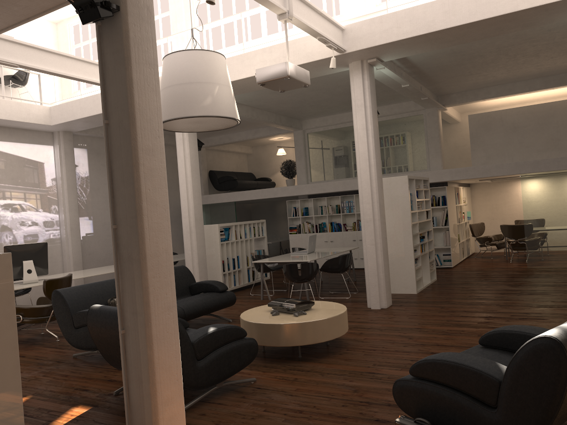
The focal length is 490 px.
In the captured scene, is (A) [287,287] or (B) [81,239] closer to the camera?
(A) [287,287]

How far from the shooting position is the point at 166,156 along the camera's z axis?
743 inches

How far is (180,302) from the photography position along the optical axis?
886 centimetres

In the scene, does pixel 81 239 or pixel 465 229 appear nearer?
pixel 81 239

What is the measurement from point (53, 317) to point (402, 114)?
465 inches

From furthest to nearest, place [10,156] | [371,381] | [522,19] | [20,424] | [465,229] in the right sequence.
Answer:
[465,229], [10,156], [522,19], [371,381], [20,424]

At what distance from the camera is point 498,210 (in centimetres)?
1822

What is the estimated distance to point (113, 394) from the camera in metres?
6.01

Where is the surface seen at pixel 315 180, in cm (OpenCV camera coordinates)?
(117, -115, 1771)

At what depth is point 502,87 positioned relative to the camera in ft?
47.2

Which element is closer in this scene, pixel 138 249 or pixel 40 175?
pixel 138 249

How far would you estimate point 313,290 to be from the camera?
12.8 meters

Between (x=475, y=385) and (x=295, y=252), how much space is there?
9.61 metres

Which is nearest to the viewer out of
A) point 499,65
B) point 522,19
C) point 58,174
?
point 522,19

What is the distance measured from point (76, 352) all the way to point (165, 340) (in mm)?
4664

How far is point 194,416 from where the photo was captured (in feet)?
17.0

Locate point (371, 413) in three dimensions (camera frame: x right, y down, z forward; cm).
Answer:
(88, 201, 491)

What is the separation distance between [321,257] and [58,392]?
22.2 ft

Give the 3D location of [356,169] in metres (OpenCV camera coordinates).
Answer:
(2.51, -1.48, 16.92)

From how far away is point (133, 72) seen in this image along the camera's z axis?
4340 mm

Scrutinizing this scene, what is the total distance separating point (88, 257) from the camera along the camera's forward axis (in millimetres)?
15467

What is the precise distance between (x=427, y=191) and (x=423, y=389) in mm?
9502

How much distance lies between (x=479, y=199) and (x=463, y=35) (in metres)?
10.9
